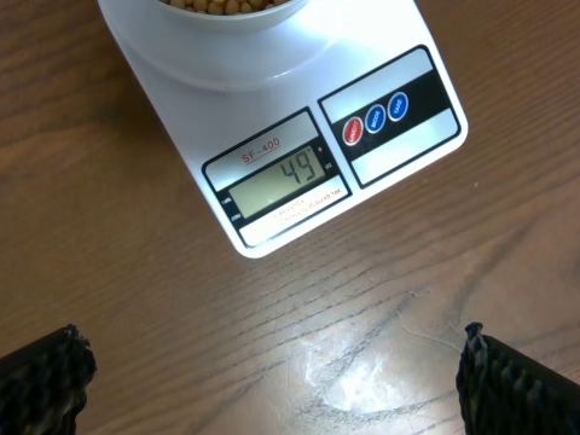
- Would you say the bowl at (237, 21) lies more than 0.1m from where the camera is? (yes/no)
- yes
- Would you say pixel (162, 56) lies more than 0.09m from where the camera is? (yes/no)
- yes
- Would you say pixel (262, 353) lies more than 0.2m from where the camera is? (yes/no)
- yes
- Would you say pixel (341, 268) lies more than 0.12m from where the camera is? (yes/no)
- yes
